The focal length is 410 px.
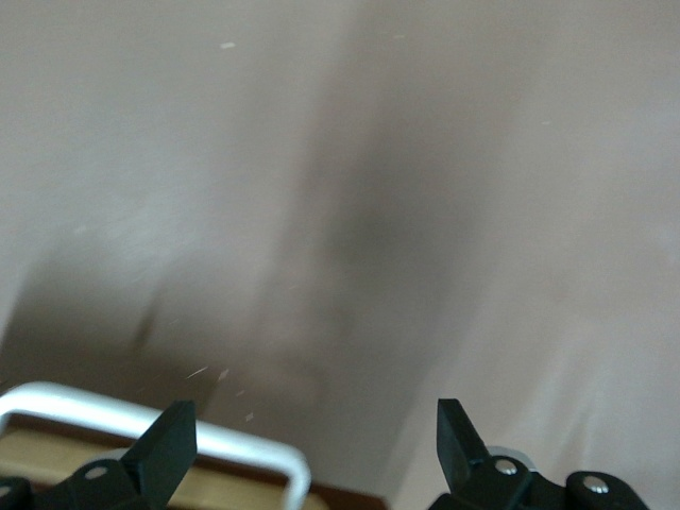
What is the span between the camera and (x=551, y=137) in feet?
1.344

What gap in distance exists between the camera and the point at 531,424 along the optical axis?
0.457 metres

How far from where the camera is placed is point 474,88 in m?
0.383

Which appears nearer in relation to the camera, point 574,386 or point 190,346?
point 190,346

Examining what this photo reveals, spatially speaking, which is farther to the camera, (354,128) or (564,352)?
(564,352)

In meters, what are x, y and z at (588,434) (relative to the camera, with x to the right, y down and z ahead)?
(0.287, 0.204, 0.478)

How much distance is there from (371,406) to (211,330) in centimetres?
17.3

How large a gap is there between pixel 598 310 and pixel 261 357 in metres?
0.368

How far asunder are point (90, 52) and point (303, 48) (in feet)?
0.535

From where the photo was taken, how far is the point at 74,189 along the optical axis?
322 mm

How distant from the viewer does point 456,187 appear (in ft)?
1.294

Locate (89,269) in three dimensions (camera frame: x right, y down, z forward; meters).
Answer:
(-0.206, 0.008, 0.333)

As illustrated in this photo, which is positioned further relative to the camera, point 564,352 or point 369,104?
point 564,352

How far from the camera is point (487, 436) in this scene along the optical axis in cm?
44.6

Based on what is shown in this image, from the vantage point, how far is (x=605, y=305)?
0.455 m

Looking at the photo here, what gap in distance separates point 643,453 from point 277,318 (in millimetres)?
483

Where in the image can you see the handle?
(236,442)

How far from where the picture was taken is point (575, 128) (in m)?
0.414
